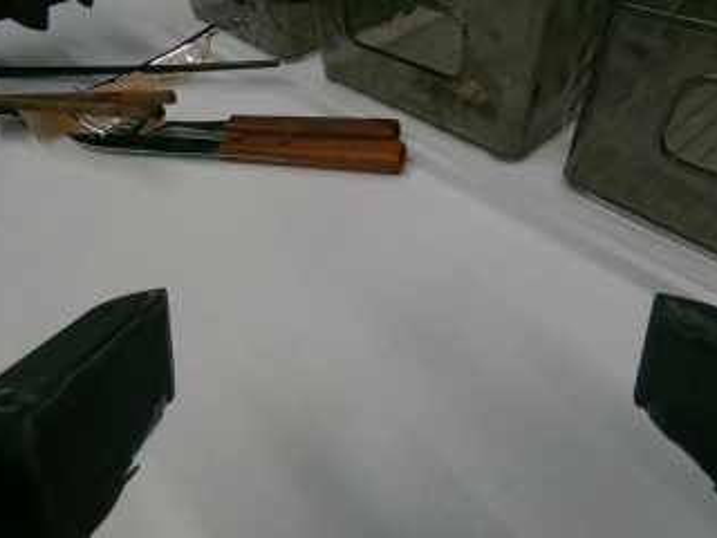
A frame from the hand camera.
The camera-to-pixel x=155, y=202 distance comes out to twenty-four centimetres.
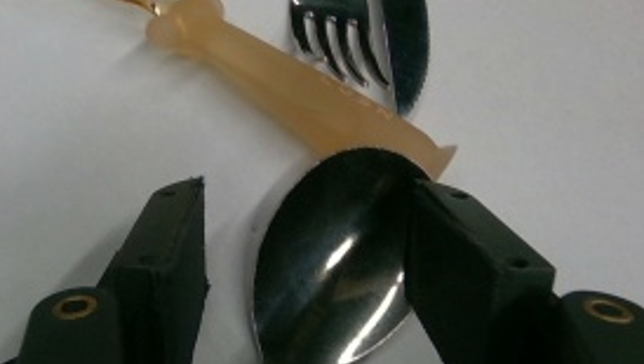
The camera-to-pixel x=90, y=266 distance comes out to eleven centimetres.
